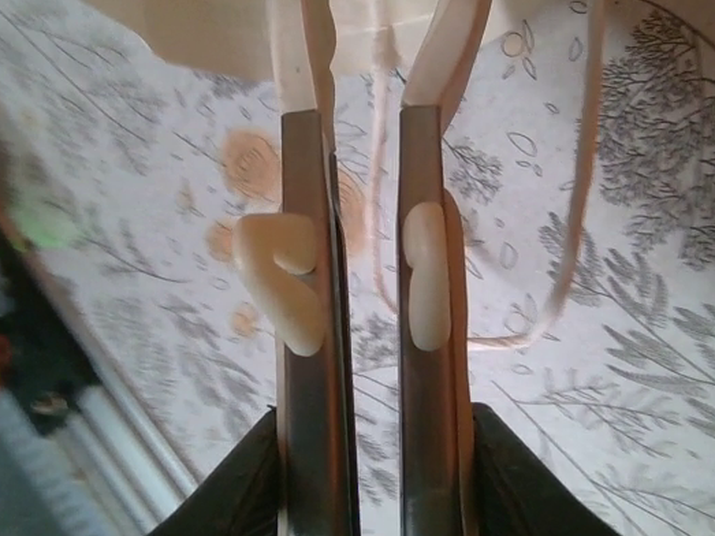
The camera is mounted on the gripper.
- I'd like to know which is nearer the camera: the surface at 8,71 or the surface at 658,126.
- the surface at 658,126
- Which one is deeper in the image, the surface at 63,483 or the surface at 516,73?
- the surface at 63,483
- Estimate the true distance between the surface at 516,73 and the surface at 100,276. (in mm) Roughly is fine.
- 234 millimetres
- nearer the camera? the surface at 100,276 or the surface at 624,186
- the surface at 624,186
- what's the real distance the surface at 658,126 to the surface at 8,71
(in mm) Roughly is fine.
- 316 millimetres
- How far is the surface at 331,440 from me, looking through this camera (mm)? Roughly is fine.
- 76 millimetres
